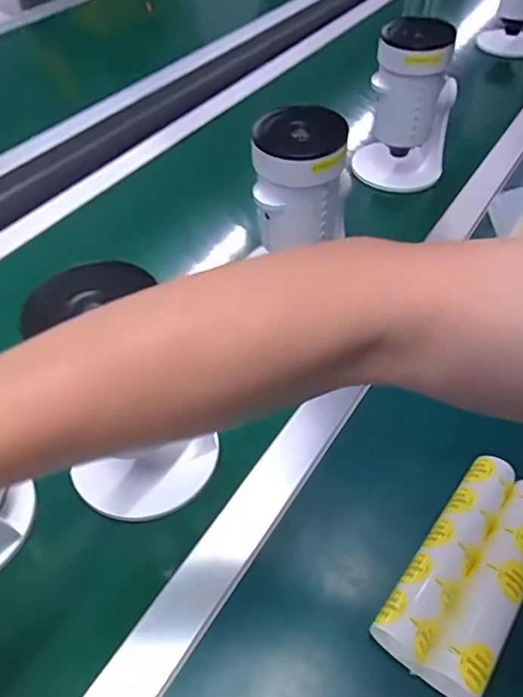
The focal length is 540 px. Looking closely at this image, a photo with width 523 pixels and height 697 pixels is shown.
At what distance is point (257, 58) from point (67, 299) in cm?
86.0

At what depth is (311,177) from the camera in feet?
1.568

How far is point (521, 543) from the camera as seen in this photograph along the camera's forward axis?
0.370 m

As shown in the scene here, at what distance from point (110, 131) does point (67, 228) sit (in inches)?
8.74

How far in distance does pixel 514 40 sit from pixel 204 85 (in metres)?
0.558

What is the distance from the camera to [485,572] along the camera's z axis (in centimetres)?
35.9

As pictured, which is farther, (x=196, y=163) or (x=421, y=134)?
(x=196, y=163)

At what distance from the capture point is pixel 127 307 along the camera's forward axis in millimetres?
201

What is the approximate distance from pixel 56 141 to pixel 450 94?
2.629 feet

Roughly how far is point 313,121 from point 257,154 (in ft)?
0.189

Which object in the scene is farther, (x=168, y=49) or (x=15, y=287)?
(x=168, y=49)

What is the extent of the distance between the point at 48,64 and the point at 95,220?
405 millimetres

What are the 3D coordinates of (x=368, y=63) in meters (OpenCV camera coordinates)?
(0.149, -0.397, 0.767)

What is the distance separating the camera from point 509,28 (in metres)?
0.891

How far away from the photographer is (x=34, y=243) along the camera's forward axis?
1166 mm

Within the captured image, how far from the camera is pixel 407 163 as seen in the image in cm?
74.6

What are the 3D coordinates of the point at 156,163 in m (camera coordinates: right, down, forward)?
(-0.204, -0.359, 1.066)

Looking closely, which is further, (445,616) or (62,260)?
(62,260)

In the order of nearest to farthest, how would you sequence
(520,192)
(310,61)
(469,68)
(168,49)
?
(520,192) → (310,61) → (469,68) → (168,49)

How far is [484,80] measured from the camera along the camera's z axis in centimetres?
97.7

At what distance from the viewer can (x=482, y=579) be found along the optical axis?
35.8 centimetres

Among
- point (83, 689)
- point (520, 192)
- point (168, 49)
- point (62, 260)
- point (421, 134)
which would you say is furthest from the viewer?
point (168, 49)

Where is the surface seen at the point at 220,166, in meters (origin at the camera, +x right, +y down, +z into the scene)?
(-0.079, -0.351, 1.059)
